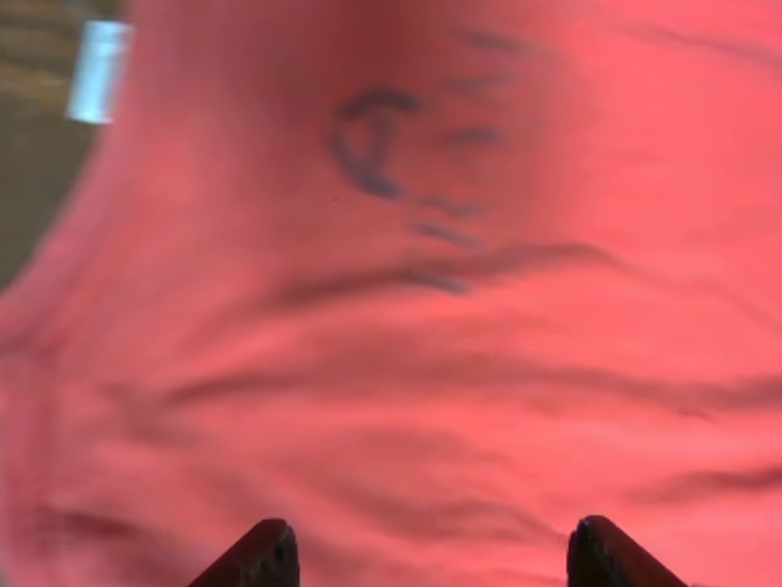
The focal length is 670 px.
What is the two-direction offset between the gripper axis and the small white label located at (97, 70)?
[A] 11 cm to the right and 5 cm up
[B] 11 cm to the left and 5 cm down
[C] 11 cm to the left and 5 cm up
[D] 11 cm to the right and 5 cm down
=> [C]
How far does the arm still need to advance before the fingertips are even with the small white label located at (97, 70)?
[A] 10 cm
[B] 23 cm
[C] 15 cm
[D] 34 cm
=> [C]
